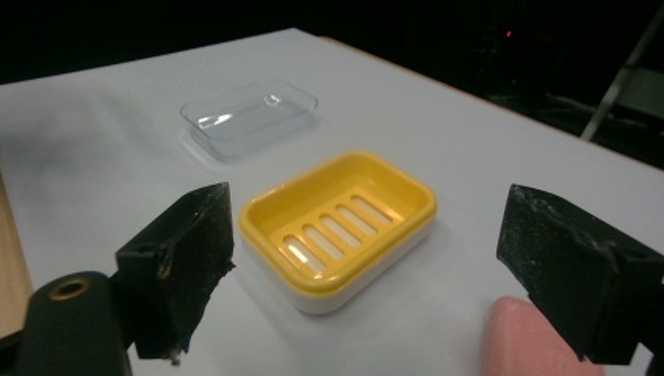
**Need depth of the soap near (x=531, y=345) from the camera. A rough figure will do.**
That's 17 cm.

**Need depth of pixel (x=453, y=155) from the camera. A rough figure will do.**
That's 36 cm.

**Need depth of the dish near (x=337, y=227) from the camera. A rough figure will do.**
That's 26 cm.

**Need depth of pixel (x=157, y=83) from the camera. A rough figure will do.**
That's 47 cm.

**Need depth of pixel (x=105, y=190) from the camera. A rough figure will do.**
That's 30 cm.

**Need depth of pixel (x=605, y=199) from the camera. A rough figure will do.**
That's 31 cm.

